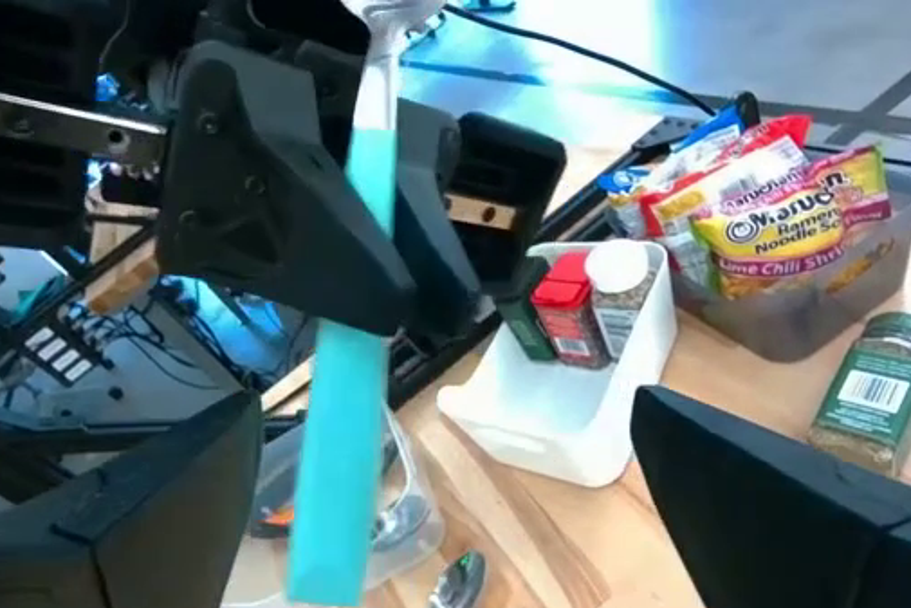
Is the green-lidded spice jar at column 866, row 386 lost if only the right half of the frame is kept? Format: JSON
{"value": "no"}
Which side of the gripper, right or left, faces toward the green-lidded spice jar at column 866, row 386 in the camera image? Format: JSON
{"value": "right"}
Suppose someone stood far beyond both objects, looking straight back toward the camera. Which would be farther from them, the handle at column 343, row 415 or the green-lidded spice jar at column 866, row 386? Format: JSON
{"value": "the handle"}
